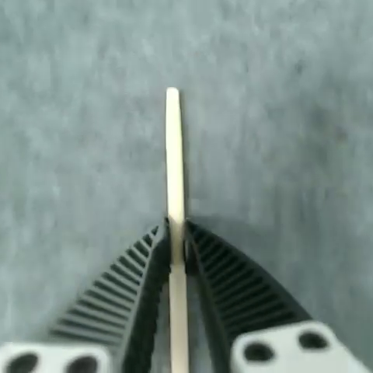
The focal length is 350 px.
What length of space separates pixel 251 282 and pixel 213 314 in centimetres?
1.4

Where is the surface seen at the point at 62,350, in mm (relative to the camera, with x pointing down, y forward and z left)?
(33, 73, 25)

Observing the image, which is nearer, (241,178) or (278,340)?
(278,340)

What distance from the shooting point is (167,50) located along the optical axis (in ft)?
0.456

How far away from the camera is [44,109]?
13.1 centimetres

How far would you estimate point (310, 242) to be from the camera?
13.4cm

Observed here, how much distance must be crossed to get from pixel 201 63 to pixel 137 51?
0.082 ft

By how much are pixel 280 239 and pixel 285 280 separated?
15 millimetres

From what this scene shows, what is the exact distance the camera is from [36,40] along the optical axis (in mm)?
134

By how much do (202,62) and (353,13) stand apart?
0.240 feet

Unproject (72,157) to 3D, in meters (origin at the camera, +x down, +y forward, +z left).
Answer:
(-0.010, 0.129, 0.041)

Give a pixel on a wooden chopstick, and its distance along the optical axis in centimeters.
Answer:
(173,149), 13.0 centimeters

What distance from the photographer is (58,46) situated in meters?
0.135

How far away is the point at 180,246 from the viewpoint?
125 mm

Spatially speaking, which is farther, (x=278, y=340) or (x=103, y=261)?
(x=103, y=261)

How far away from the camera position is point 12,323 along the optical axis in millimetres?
121

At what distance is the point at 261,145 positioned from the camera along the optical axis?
137mm
